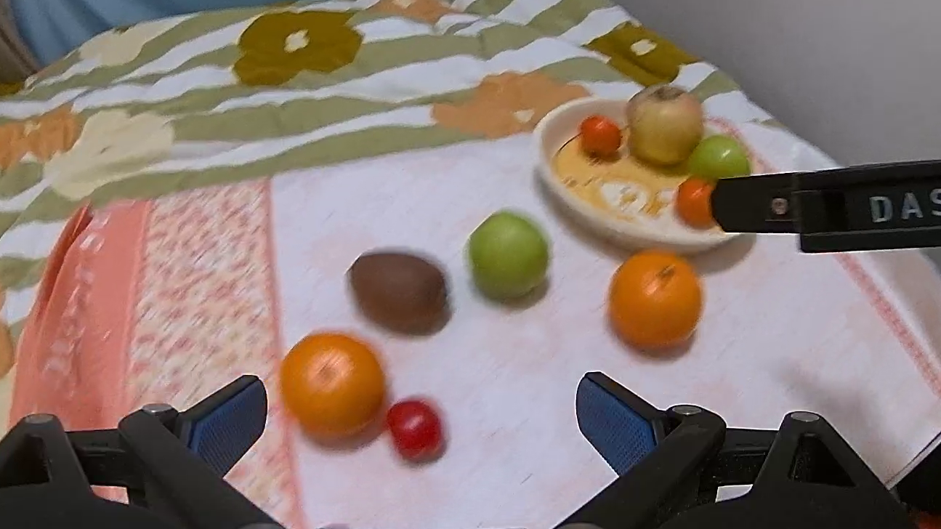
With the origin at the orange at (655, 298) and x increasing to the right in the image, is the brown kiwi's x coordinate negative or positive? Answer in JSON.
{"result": "negative"}

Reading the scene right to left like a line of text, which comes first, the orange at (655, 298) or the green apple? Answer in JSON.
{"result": "the orange"}

